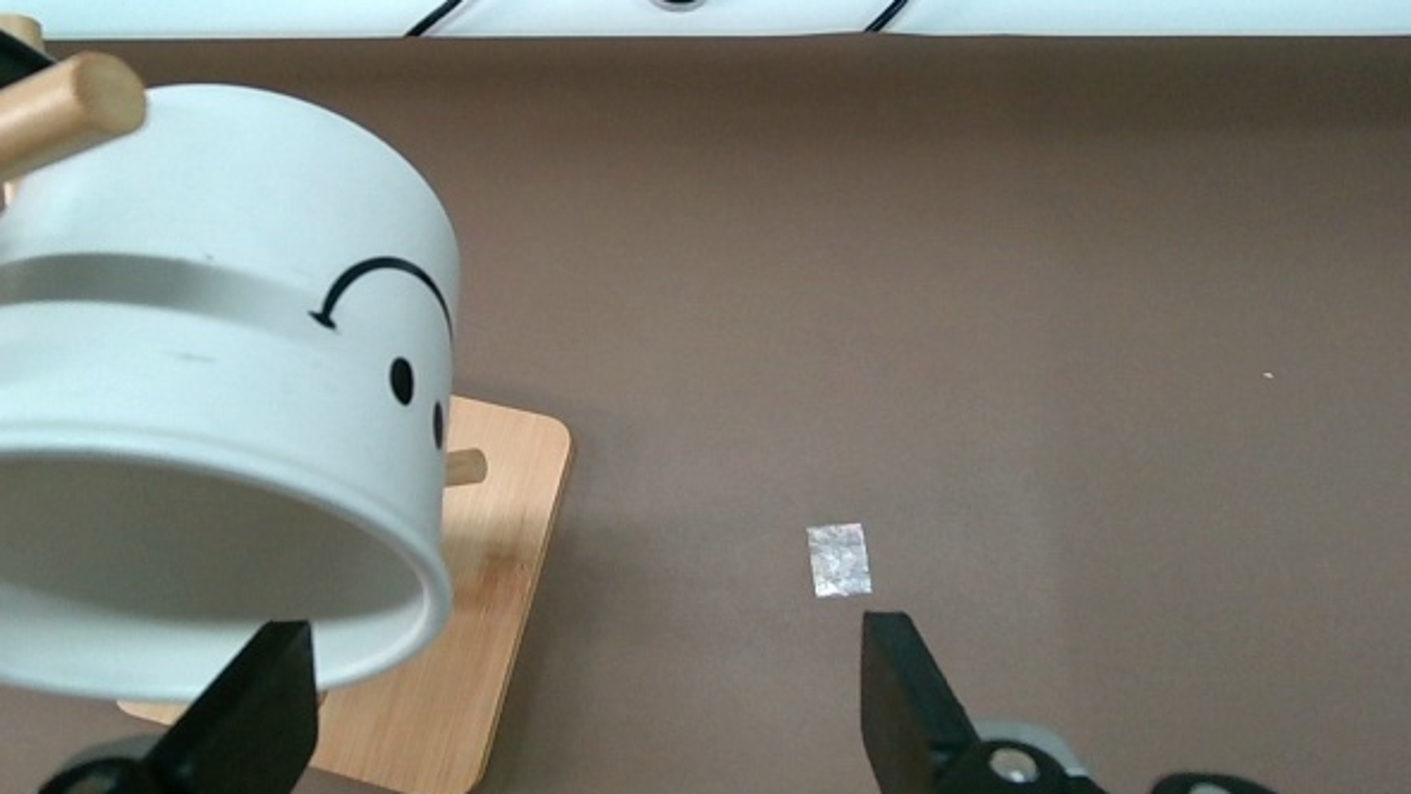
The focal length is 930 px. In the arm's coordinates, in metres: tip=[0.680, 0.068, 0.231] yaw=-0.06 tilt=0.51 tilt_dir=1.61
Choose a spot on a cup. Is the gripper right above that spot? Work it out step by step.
Cup: pixel (192, 398)
Going straight down, the gripper lands at: (667, 667)
Error right in the picture ~ -0.050 m
Error up in the picture ~ 0.028 m
Picture right, in the arm's axes = (cos(yaw), sin(yaw)) = (cos(-0.06), sin(-0.06)) = (0.998, -0.060)
Picture up, in the arm's axes = (-sin(yaw), cos(yaw)) = (0.060, 0.998)
Move = error right * picture right + error up * picture up = -0.050 * (0.998, -0.060) + 0.028 * (0.060, 0.998) = (-0.048, 0.031) m
New position = tip + move = (0.680, 0.068) + (-0.048, 0.031) = (0.632, 0.099) m
Length of the move = sqrt((-0.048)**2 + 0.031**2) = 0.057 m
Lined up (within 0.02 m)? 0.057 >= 0.02, so no
